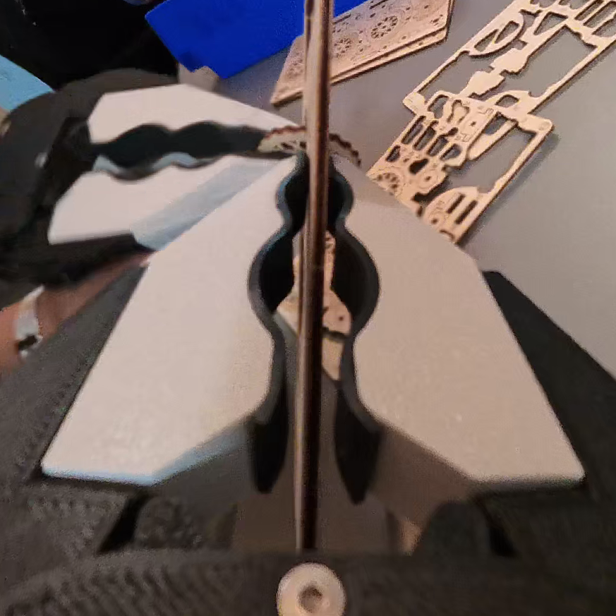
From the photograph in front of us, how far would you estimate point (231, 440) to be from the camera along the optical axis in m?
0.072

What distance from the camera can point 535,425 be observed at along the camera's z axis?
73 millimetres

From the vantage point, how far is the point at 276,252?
0.101 m

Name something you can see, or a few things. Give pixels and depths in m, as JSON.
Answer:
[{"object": "edge-on wooden sheet", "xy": [319, 44], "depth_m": 0.108}]

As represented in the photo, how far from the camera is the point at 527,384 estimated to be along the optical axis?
0.077 meters

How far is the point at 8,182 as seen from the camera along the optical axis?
0.729 ft

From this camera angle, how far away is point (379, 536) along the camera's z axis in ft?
0.778

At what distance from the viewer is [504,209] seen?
0.267m
